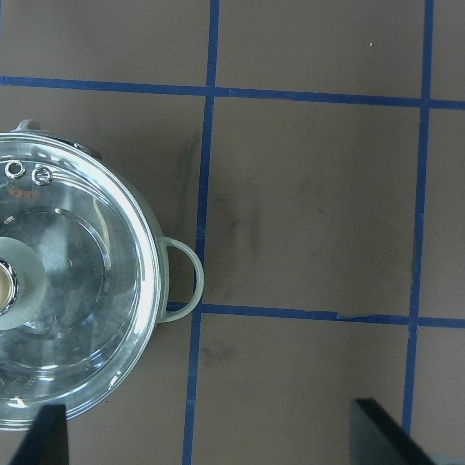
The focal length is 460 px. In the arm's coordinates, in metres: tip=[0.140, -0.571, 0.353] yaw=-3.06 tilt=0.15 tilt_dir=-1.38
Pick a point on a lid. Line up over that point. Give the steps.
Lid: pixel (13, 279)
Where the gripper would land: (188, 309)
Offset right in the picture: about -0.123 m
Offset up in the picture: about 0.043 m
Picture right, in the arm's axes = (cos(yaw), sin(yaw)) = (cos(-3.06), sin(-3.06)) = (-0.997, -0.082)
Picture up, in the arm's axes = (-sin(yaw), cos(yaw)) = (0.082, -0.997)
Move = offset right * picture right + offset up * picture up = -0.123 * (-0.997, -0.082) + 0.043 * (0.082, -0.997) = (0.126, -0.033) m
New position = tip + move = (0.140, -0.571) + (0.126, -0.033) = (0.266, -0.604) m
Distance to move = sqrt(0.126^2 + (-0.033)^2) = 0.130 m
Already lined up (within 0.02 m)? 0.130 >= 0.02, so no
